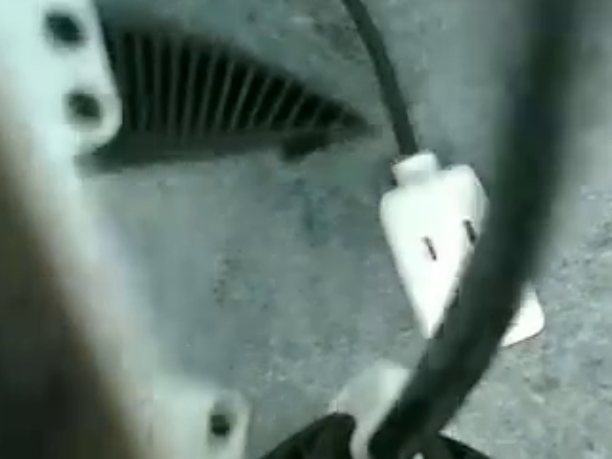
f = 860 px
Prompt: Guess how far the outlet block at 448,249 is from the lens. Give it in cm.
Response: 22 cm

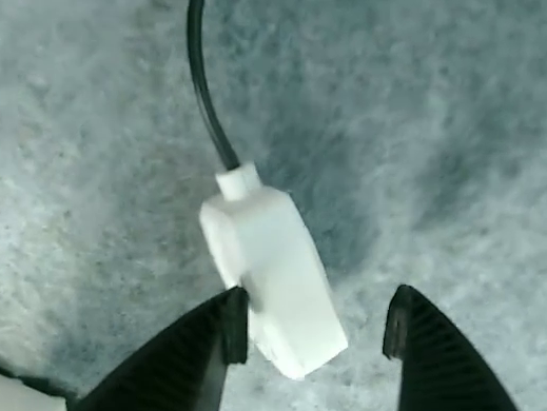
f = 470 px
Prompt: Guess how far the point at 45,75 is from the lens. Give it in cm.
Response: 12 cm

